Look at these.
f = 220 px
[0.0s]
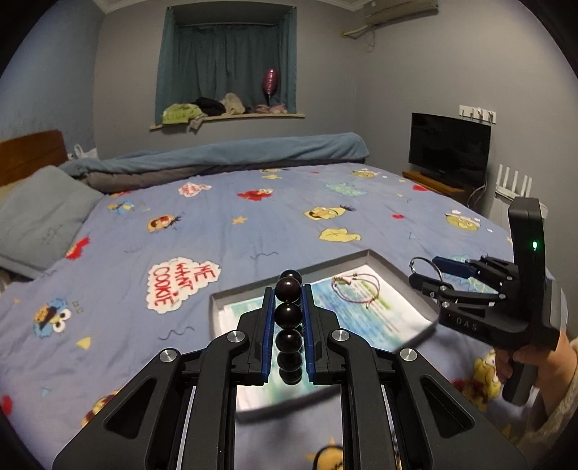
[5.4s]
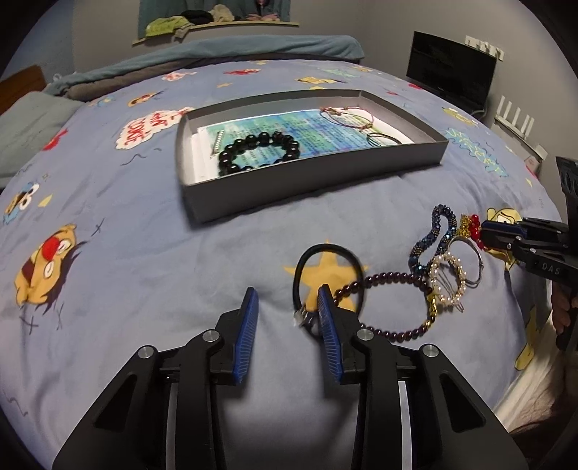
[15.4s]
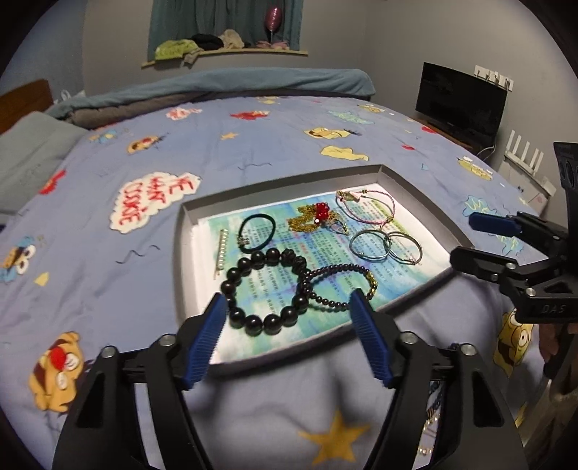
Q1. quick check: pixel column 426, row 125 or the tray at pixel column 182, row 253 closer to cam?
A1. the tray at pixel column 182, row 253

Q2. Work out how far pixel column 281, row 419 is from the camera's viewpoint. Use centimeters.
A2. 11.5 centimeters

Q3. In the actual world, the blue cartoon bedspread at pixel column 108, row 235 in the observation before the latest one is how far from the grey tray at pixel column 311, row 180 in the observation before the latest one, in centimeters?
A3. 18.0 centimeters

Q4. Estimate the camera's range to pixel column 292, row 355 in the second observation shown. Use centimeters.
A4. 10.5 centimeters

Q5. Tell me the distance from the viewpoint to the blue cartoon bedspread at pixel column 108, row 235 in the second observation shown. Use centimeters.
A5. 14.6 centimeters

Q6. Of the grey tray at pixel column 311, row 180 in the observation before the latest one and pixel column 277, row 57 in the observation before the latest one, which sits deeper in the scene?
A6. pixel column 277, row 57 in the observation before the latest one

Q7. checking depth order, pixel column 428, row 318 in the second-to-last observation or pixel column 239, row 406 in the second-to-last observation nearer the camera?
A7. pixel column 239, row 406 in the second-to-last observation

